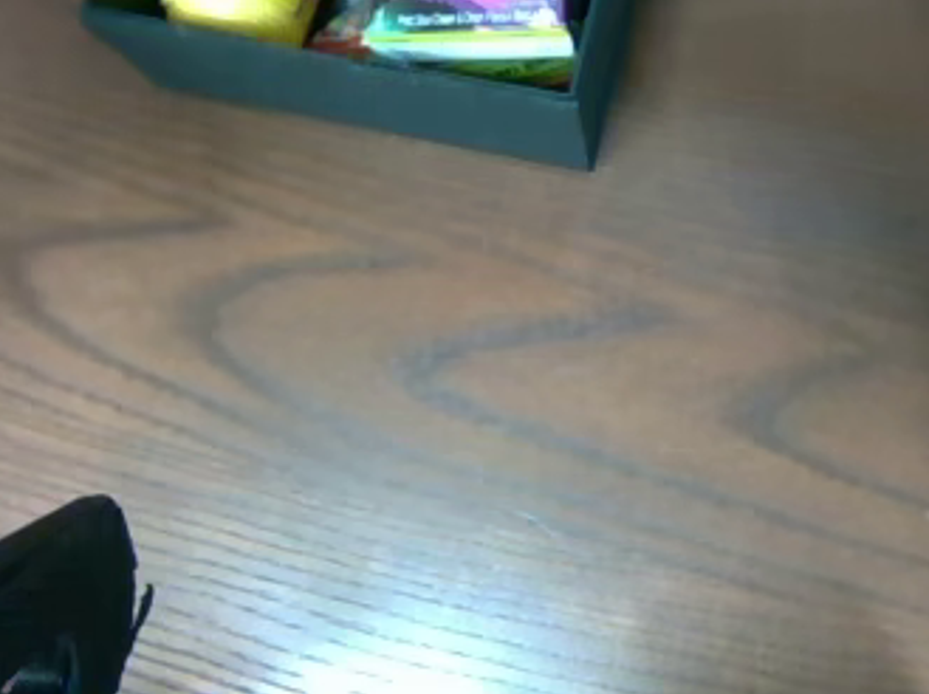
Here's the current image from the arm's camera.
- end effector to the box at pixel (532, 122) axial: 10.4in
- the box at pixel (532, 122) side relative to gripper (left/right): Left
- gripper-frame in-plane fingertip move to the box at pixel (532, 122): Left: 0.6in, down: 1.5in
